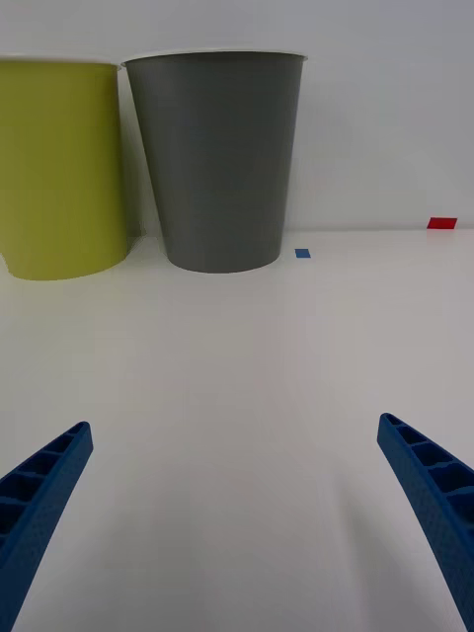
[INFO] the gray bin span across: 0.165 meters
[INFO] viewer distance to the gray bin: 0.401 meters
